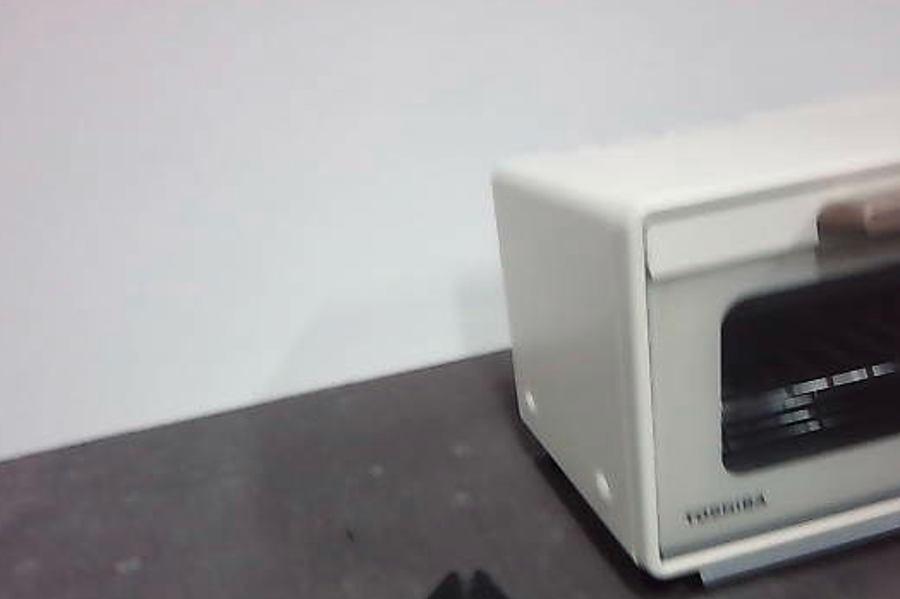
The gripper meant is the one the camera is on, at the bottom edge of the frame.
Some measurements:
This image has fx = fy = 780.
Getting the TCP in line with the handle takes 16.0 centimeters right and 3.6 centimeters up.
The forward distance from the fingertips along the approach axis to the handle is 19.7 centimeters.
